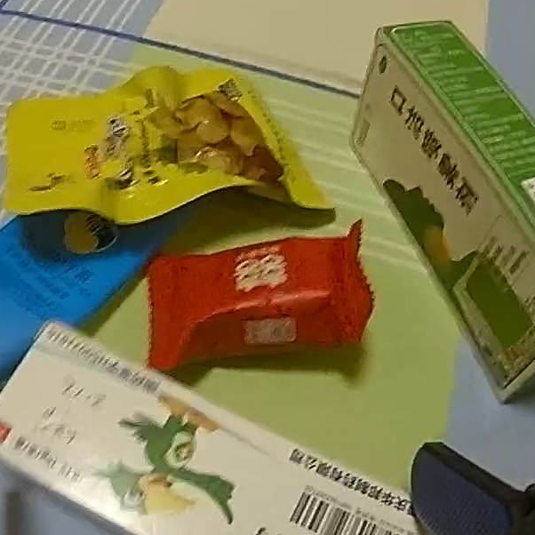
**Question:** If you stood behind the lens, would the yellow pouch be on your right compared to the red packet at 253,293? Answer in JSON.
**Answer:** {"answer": "no"}

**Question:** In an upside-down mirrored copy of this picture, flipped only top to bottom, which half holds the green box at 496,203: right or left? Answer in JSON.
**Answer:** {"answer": "right"}

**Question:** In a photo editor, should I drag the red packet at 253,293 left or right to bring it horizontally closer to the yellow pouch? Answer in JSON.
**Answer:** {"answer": "left"}

